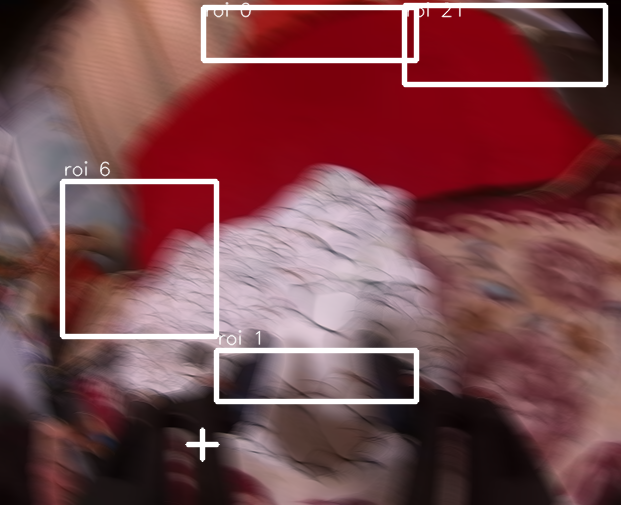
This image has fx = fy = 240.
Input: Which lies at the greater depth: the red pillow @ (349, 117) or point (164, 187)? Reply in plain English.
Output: It would be point (164, 187).
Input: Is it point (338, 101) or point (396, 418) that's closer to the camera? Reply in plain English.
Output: It's point (396, 418).
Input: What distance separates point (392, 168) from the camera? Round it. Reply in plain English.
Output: 38 centimetres.
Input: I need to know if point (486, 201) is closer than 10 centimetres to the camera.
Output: no
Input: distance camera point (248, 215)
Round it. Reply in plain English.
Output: I'd say 51 centimetres.
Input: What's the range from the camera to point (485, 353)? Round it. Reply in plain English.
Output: It's roughly 14 centimetres from the lens.
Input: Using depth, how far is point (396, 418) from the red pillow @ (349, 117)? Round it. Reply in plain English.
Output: It's about 48 centimetres.
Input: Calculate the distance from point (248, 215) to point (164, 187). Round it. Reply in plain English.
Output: That's roughly 38 centimetres.
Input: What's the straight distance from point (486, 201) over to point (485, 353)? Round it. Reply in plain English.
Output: 26 centimetres
